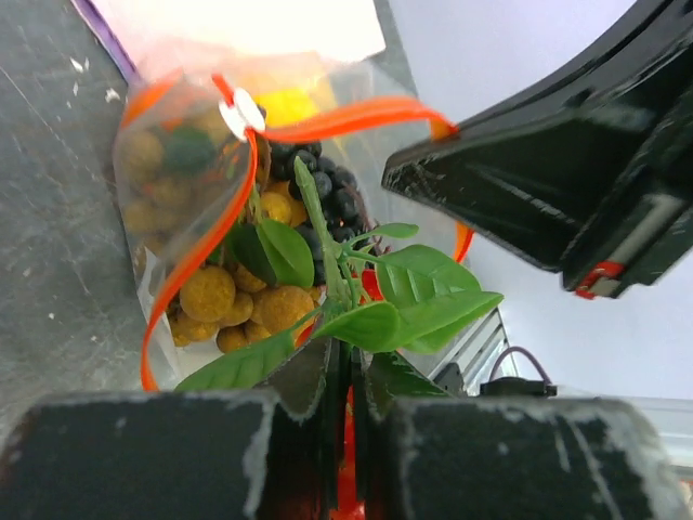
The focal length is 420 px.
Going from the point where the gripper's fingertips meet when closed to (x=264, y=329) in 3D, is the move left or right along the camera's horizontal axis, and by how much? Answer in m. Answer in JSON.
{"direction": "left", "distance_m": 0.044}

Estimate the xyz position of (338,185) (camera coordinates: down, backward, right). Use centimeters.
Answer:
(-4.6, -26.6, -0.9)

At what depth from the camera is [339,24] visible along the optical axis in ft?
1.676

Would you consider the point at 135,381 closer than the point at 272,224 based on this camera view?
No

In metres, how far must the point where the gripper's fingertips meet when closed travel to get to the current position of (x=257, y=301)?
0.084

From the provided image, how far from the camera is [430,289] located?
0.499ft

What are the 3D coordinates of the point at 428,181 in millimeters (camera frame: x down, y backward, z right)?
(-32, -172, 30)

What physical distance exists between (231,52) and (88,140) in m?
0.154

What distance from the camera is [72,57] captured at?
27.2 cm

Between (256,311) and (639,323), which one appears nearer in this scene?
(256,311)

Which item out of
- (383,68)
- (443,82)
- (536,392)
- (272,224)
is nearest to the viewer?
(272,224)

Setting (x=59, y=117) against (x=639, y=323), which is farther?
(x=639, y=323)

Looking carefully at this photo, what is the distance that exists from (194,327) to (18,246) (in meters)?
0.111

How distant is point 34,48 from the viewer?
0.256 meters

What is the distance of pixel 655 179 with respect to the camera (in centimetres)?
12.6

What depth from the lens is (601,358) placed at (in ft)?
2.215

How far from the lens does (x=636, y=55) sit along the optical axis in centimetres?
12.0

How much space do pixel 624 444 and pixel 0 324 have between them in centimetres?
27.8

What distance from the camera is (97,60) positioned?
0.285 m

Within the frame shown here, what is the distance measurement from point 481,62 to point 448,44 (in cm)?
6.1

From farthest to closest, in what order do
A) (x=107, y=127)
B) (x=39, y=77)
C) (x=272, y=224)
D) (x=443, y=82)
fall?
(x=443, y=82) > (x=107, y=127) > (x=39, y=77) > (x=272, y=224)

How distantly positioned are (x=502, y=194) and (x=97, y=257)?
240 mm

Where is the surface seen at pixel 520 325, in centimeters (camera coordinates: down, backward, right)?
(11.6, -73.5, 29.2)

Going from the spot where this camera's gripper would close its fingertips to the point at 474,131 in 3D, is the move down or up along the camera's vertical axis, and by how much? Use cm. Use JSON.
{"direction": "up", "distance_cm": 6.7}

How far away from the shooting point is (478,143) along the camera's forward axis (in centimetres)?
15.2

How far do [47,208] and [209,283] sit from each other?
12.5 cm

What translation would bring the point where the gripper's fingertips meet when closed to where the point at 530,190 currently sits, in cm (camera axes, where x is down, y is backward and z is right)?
(-4.5, -0.7, 6.8)
